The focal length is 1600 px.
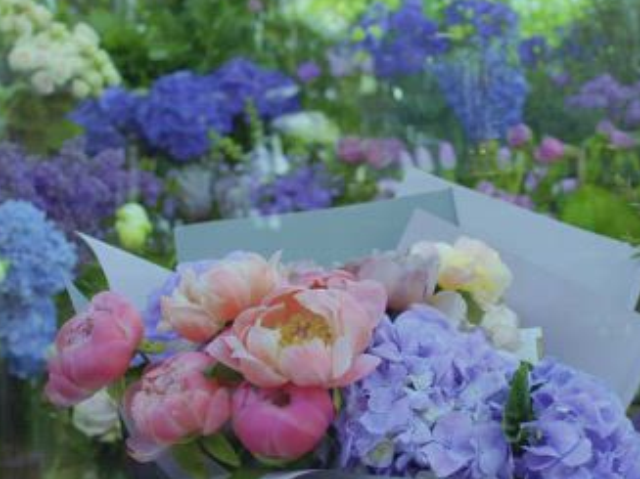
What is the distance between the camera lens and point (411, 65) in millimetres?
2835

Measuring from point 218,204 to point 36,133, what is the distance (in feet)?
1.09

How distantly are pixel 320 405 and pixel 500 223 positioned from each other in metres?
0.31

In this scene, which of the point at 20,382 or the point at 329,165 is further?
the point at 329,165

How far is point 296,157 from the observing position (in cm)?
277

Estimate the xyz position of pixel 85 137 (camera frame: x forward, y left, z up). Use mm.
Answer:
(2516, 362, 157)

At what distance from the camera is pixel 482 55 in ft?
9.17

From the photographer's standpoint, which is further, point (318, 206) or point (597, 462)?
point (318, 206)

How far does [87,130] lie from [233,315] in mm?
1712

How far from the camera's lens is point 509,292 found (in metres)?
1.04

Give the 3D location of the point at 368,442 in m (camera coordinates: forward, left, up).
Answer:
(0.83, -0.03, -0.11)

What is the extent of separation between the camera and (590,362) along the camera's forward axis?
1.02 metres

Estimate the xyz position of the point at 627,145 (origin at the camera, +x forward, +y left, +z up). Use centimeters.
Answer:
(249, -48, 15)

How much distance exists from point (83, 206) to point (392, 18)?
82cm

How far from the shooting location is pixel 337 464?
0.85 meters

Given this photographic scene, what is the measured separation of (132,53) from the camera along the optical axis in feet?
9.23

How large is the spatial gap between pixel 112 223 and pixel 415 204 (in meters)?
1.39

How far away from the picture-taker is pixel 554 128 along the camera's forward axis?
2591mm

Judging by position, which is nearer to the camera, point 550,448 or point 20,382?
point 550,448

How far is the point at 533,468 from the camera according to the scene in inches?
32.8

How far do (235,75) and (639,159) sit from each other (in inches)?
30.3

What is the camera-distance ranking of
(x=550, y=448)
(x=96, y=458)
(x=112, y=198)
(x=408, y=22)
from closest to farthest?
1. (x=550, y=448)
2. (x=96, y=458)
3. (x=112, y=198)
4. (x=408, y=22)

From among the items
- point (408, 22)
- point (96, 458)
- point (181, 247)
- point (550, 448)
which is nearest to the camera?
point (550, 448)
